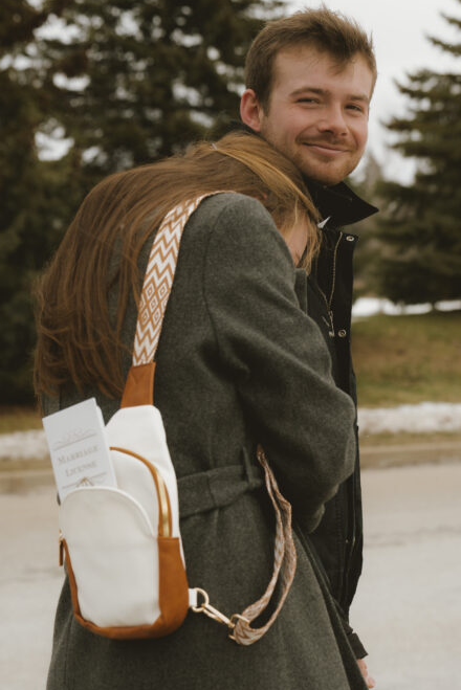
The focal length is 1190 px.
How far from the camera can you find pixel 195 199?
174cm

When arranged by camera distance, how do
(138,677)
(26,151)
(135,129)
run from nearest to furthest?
(138,677), (26,151), (135,129)

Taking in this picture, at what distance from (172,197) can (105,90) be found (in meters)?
19.6

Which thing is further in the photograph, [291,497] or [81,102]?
[81,102]

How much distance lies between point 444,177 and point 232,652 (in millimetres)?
24845

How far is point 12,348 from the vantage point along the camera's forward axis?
48.0 feet

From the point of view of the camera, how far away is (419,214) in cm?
2621

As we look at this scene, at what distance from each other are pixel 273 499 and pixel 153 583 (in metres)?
0.23

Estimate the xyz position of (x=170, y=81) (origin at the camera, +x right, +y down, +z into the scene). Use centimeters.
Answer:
(-99, -435, 1987)

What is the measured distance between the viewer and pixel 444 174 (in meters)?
25.7

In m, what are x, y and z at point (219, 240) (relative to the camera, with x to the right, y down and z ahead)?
(-0.02, -0.15, 1.68)

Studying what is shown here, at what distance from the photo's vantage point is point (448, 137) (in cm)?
2536

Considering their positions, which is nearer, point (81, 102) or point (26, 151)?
point (26, 151)

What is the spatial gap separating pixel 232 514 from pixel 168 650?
21 cm

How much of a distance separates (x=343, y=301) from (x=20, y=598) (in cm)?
490

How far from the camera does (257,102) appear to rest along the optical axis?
7.06 ft

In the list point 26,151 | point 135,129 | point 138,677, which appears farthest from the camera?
point 135,129

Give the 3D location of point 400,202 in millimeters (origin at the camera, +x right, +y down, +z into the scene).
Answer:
(3716, -3106, 26084)

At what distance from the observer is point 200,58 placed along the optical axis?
19.5m

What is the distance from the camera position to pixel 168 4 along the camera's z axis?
802 inches

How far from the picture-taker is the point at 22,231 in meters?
15.3

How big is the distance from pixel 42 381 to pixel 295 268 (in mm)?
430
